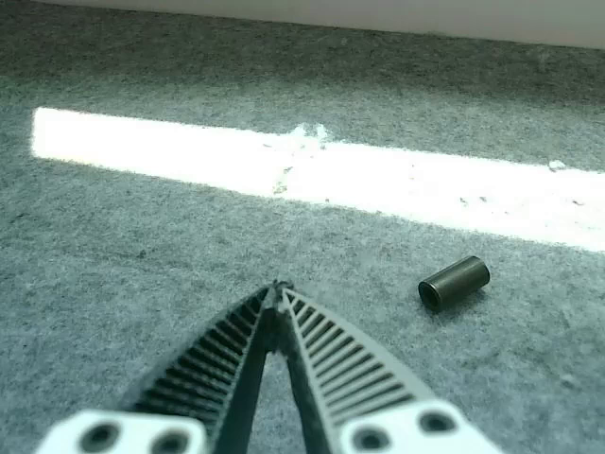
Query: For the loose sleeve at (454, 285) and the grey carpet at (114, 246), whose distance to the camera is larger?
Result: grey carpet
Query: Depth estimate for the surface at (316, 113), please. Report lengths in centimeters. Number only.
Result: 33.6
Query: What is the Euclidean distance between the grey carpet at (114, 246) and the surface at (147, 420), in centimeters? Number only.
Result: 20.4
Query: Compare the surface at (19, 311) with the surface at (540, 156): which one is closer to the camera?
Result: surface at (19, 311)
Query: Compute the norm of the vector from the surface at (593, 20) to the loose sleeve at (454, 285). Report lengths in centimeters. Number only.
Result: 32.3
